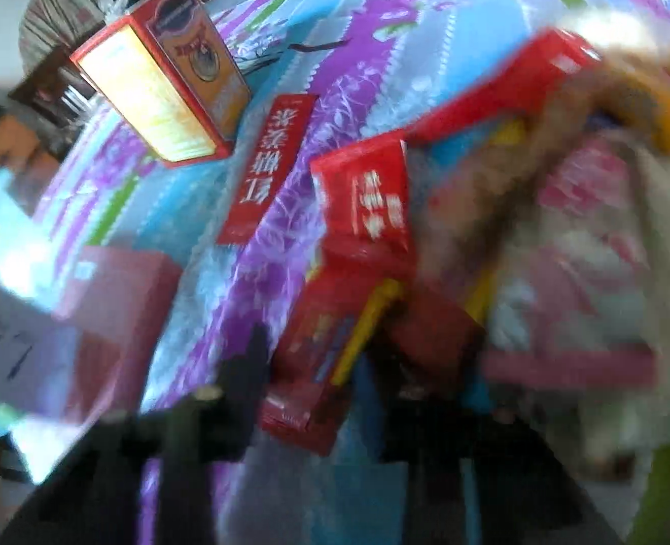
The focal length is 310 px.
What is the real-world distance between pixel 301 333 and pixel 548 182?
92 mm

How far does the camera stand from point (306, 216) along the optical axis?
14.8cm

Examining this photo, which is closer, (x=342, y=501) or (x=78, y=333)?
(x=342, y=501)

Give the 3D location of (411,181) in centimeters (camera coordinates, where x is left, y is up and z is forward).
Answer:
(-3.4, 3.9, 12.9)

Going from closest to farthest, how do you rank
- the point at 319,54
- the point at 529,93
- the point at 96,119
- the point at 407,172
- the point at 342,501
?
the point at 529,93 < the point at 342,501 < the point at 407,172 < the point at 319,54 < the point at 96,119

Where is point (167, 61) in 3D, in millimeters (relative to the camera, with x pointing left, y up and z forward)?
(101, 131, 139)

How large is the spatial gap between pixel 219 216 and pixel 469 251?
0.140m

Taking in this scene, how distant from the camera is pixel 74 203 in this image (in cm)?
30.8

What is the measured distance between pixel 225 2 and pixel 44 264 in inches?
33.97

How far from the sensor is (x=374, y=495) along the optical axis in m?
0.090

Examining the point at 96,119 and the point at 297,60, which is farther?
the point at 96,119

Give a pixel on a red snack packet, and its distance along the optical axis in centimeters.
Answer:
[316,379], 9.9 centimeters

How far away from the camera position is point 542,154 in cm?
6.9

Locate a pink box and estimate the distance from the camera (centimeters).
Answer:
(123, 313), 14.9 centimeters

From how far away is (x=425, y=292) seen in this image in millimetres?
100

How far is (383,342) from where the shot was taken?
10.2 cm

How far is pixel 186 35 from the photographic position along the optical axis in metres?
0.146

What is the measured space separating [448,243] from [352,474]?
3.43 inches

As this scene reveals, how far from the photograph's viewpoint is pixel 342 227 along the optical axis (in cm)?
12.3
